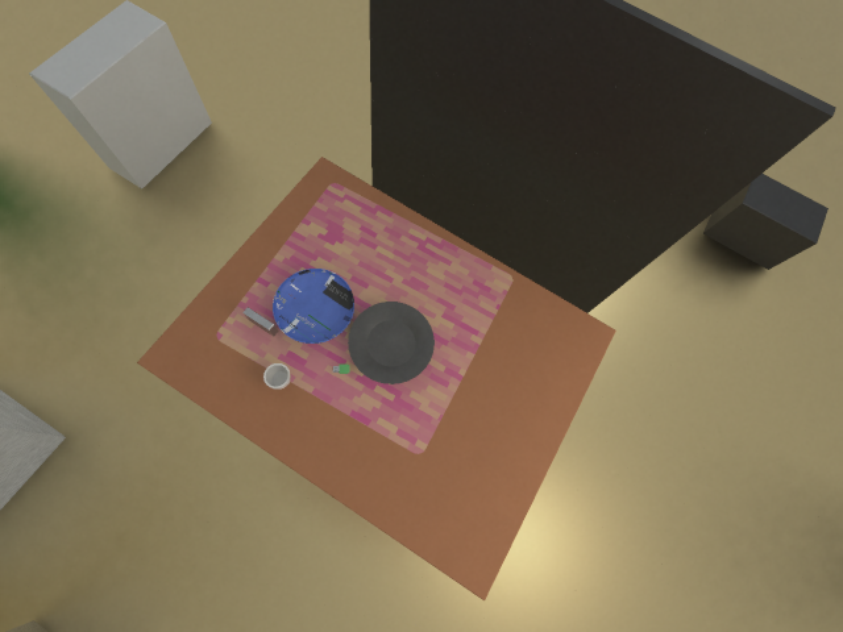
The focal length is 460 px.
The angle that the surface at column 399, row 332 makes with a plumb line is 90 degrees.
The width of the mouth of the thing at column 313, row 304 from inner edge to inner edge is 15.8 cm.
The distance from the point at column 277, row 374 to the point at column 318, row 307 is 15.7 cm.
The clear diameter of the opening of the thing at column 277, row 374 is 4.1 cm.
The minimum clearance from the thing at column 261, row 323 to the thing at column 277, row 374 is 6.4 cm.
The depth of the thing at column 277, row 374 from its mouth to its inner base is 3.1 cm.
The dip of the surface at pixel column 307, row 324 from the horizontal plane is 1 degree.
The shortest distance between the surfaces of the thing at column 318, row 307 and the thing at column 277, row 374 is 5.4 cm.
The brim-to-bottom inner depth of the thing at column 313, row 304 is 2.0 cm.
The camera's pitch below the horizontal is 69 degrees.
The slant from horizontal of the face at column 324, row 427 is 0 degrees.
